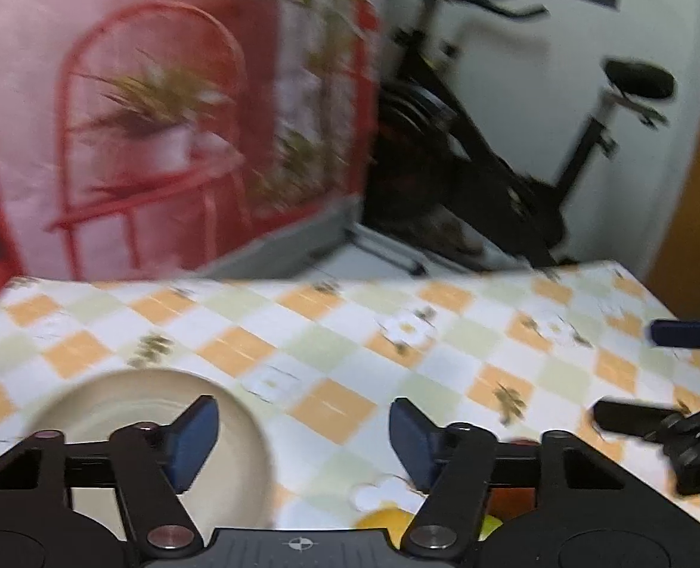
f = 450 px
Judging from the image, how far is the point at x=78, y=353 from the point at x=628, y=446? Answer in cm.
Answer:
They're about 55.5 cm apart.
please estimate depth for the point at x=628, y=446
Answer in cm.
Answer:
Approximately 35.2 cm.
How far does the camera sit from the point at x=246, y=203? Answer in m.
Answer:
It's roughly 1.034 m from the lens.
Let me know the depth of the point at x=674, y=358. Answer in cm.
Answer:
46.3 cm.
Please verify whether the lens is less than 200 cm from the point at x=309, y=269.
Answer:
yes
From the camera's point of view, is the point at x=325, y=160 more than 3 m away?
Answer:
no
